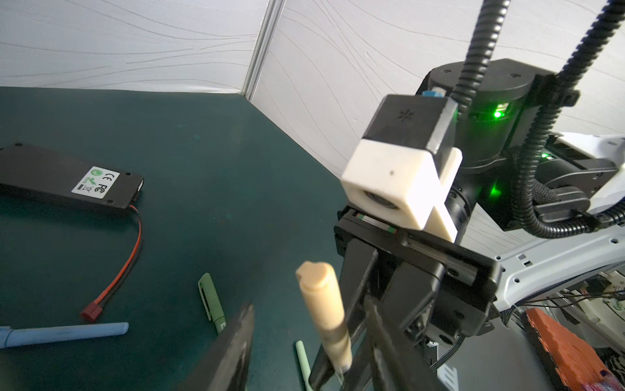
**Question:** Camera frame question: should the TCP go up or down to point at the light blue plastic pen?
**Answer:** down

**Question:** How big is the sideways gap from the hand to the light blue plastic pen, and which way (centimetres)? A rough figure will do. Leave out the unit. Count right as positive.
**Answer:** -20

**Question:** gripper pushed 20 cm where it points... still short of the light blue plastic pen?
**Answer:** No.

